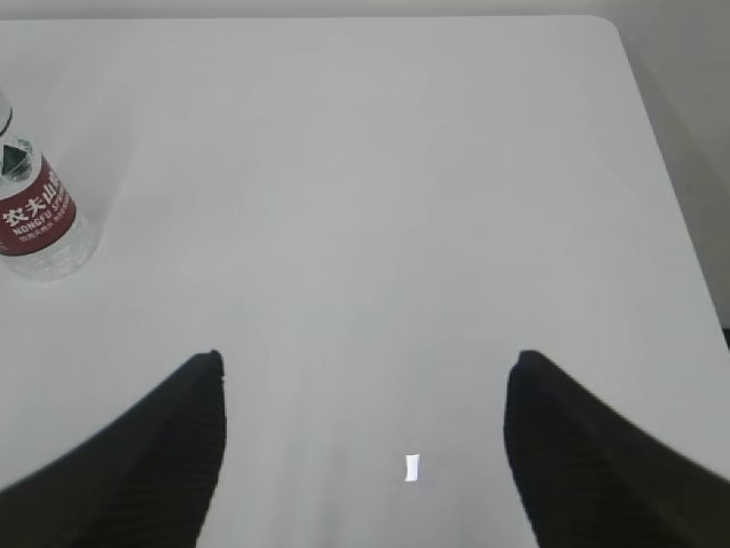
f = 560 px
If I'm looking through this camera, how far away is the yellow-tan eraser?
Yellow-tan eraser not visible
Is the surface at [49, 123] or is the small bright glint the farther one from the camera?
The surface at [49, 123]
